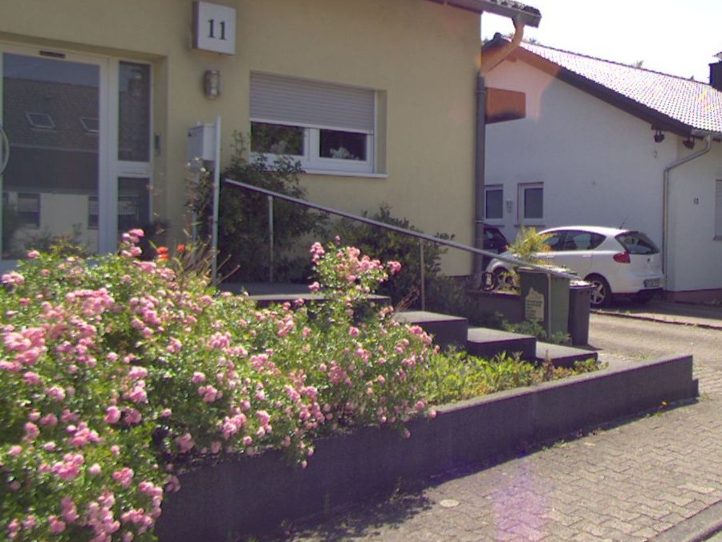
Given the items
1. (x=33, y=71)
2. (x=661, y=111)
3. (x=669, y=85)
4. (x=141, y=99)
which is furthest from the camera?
(x=669, y=85)

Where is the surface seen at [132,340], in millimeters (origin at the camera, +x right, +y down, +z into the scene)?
(-1040, 306, 3868)

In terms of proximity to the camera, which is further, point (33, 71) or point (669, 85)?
point (669, 85)

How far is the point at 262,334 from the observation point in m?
4.93

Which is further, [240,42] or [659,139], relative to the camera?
[659,139]

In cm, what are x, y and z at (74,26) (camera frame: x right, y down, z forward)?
(-249, -207, 729)

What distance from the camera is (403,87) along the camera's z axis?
927 centimetres

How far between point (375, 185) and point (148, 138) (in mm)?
2490

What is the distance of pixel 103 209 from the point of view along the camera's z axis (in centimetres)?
782

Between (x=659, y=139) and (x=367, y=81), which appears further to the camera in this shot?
(x=659, y=139)

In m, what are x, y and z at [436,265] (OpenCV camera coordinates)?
(0.94, -0.07, 9.67)

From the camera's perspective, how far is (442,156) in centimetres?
964

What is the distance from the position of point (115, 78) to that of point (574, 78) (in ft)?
42.0

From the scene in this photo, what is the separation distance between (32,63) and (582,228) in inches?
445

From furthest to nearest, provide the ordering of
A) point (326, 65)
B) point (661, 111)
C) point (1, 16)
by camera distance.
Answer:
1. point (661, 111)
2. point (326, 65)
3. point (1, 16)

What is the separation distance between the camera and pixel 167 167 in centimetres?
781

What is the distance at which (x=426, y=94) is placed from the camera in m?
9.44

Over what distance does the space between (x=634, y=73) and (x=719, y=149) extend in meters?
4.61

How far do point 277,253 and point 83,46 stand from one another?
103 inches

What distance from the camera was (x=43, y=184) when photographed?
756cm

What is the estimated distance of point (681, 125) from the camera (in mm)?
15535

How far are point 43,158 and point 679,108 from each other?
541 inches

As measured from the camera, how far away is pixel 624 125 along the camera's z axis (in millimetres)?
17500
